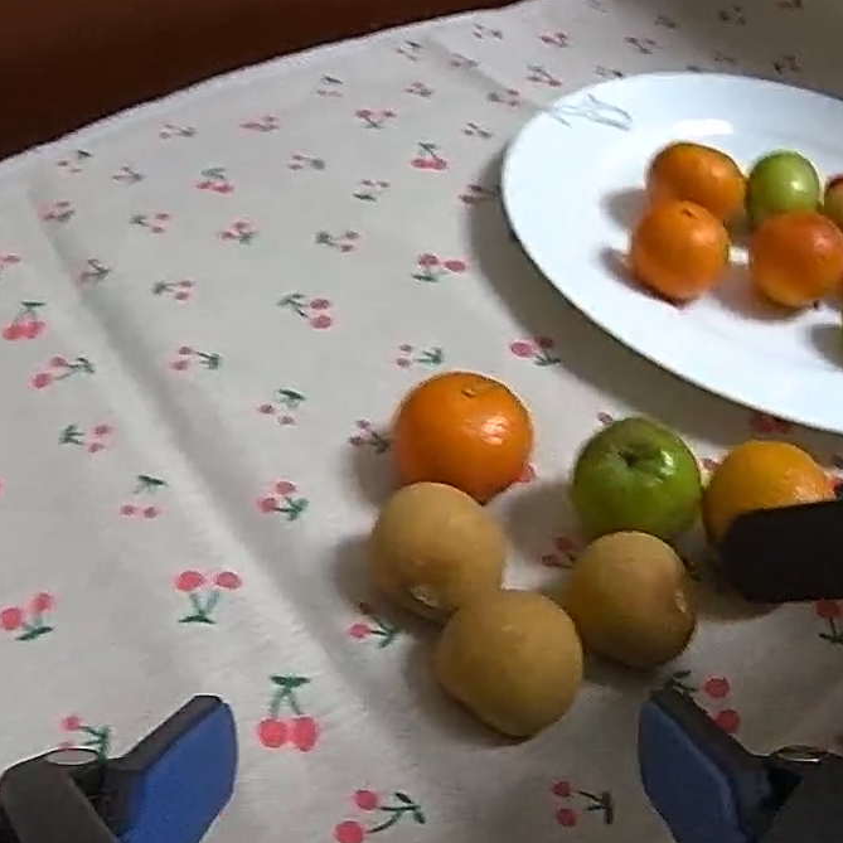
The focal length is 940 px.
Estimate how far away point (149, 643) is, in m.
0.197
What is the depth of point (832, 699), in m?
0.191
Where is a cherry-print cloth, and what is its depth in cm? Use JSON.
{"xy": [38, 464], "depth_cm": 22.9}
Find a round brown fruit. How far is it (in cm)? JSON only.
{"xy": [437, 550], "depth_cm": 19.1}
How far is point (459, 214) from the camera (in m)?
0.305
